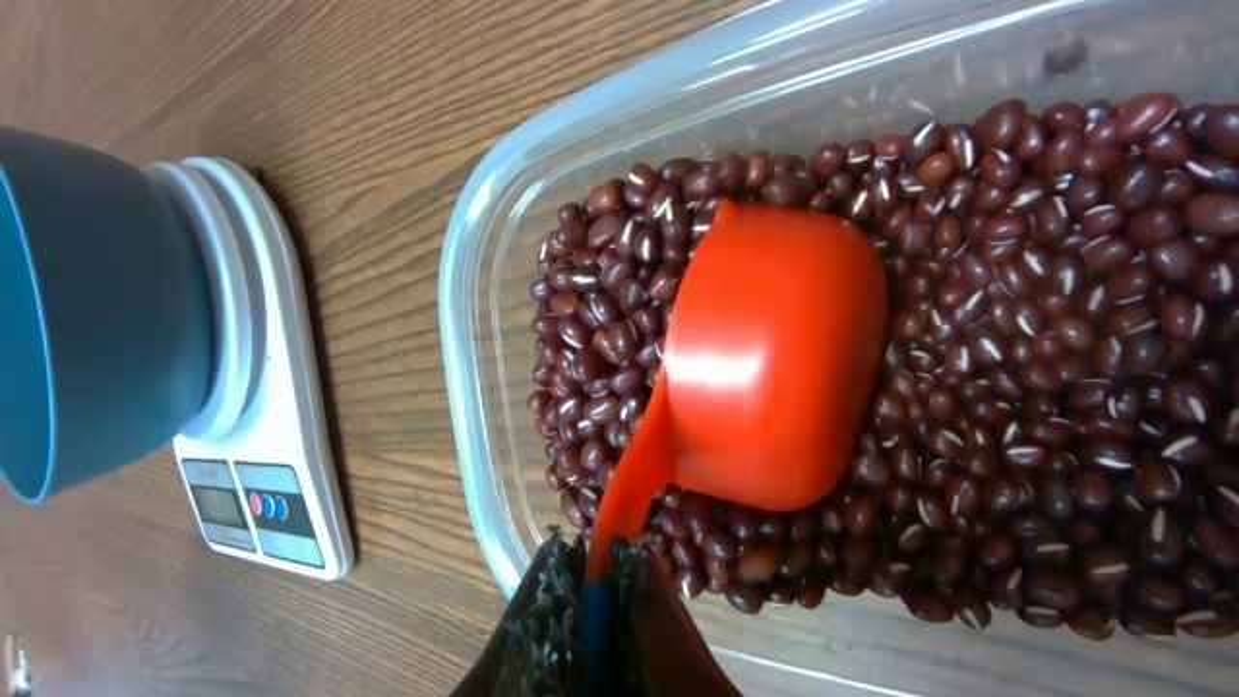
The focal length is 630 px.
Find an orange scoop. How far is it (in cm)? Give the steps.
Pixel: (746, 434)
Endpoints: (658, 379), (851, 450)
Span in the image = √((851 - 658)² + (450 - 379)²) = 206 px
Actual span ≈ 3.7 cm
Depth = focal length · actual span / span in the image = 630 · 3.7 / 206 = 11.3 cm
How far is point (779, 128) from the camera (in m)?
0.128
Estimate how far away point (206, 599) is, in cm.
44.1
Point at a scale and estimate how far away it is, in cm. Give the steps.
Pixel: (252, 446)
Endpoints: (199, 157), (276, 566)
Span in the image = √((276 - 199)² + (566 - 157)²) = 416 px
Actual span ≈ 21.5 cm
Depth = focal length · actual span / span in the image = 630 · 21.5 / 416 = 32.6 cm
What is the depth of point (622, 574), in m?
0.080
